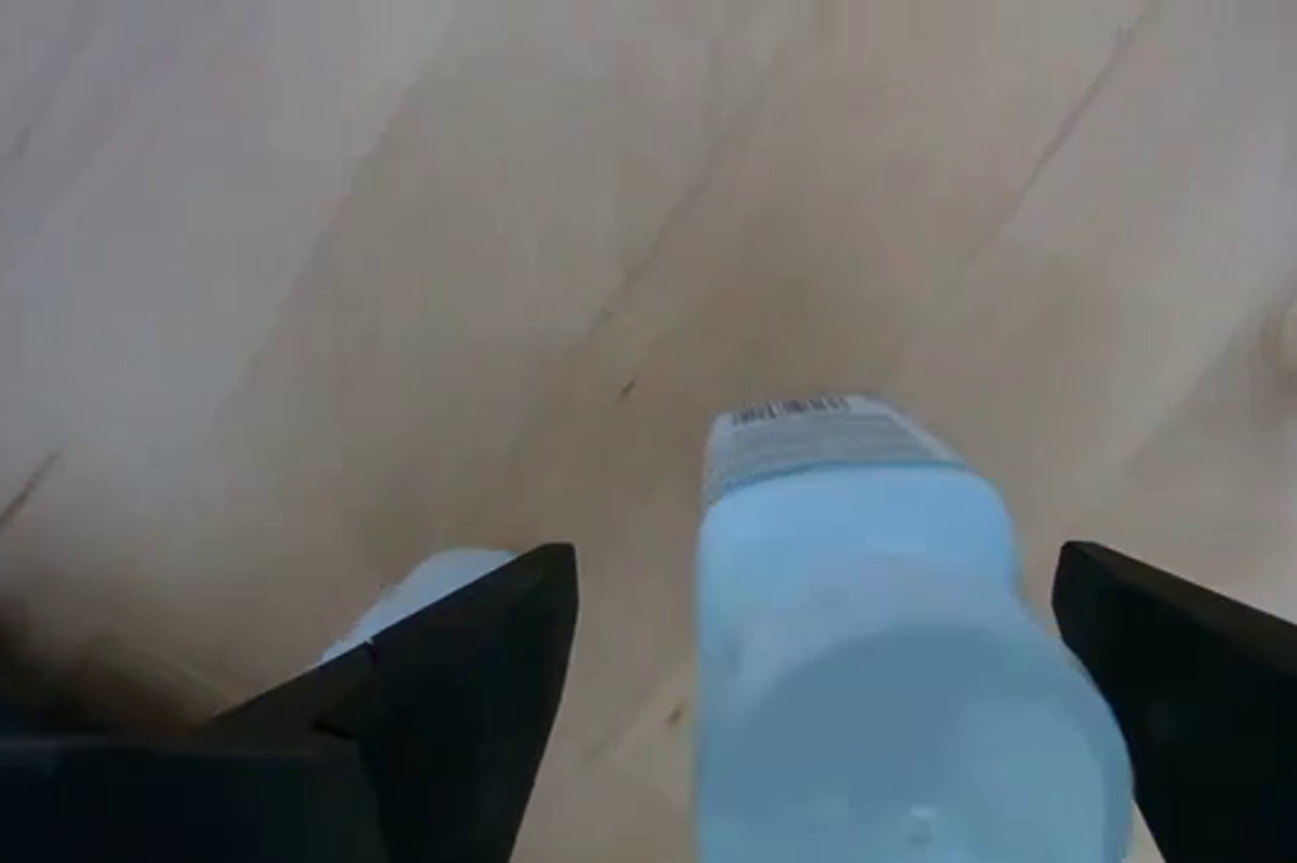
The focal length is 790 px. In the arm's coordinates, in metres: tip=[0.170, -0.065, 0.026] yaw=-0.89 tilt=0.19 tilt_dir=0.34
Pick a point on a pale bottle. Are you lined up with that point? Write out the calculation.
Pale bottle: pixel (888, 659)
Where the gripper would land: (811, 584)
Gap right in the picture ~ 0.000 m
Gap up in the picture ~ 0.010 m, after correcting for the viewing angle (in raw pixels, the point is below the landing spot)
Picture right, in the arm's axes = (cos(yaw), sin(yaw)) = (cos(-0.89), sin(-0.89)) = (0.629, -0.777)
Picture up, in the arm's axes = (-sin(yaw), cos(yaw)) = (0.777, 0.629)
Move = gap right * picture right + gap up * picture up = 0.000 * (0.629, -0.777) + 0.010 * (0.777, 0.629) = (0.008, 0.006) m
Goal = tip + move = (0.170, -0.065) + (0.008, 0.006) = (0.178, -0.059) m
Length of the move = sqrt(0.008**2 + 0.006**2) = 0.010 m
Lined up (within 0.02 m)? 0.010 < 0.02, so yes
